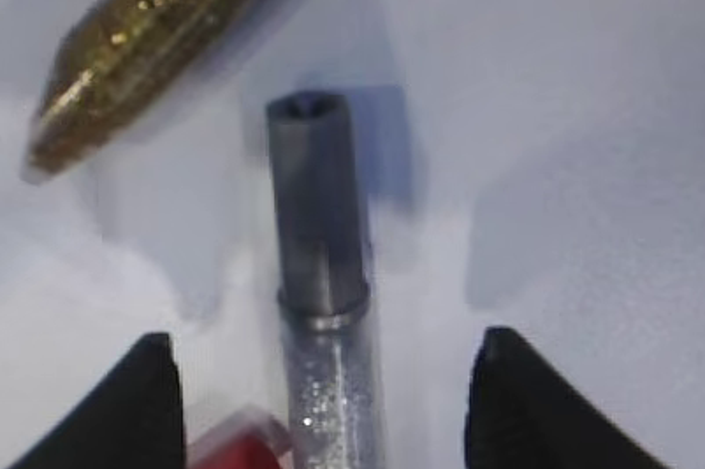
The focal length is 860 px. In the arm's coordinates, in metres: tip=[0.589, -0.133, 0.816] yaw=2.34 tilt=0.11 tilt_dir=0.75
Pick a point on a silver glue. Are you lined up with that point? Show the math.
Silver glue: at (331, 401)
Going straight down, the gripper lands at: (322, 337)
Gap right in the picture ≈ 0.001 m
Gap up in the picture ≈ -0.013 m
Picture right, in the arm's axes = (cos(yaw), sin(yaw)) = (cos(2.34), sin(2.34)) = (-0.696, 0.718)
Picture up, in the arm's axes = (-sin(yaw), cos(yaw)) = (-0.718, -0.696)
Move = gap right · picture right + gap up · picture up = 0.001 · (-0.696, 0.718) + (-0.013) · (-0.718, -0.696) = (0.009, 0.010) m
Goal = tip + move = (0.589, -0.133) + (0.009, 0.010) = (0.598, -0.123) m
Distance to move = √(0.009² + 0.010²) = 0.013 m
Lined up (within 0.02 m)? 0.013 < 0.02, so yes
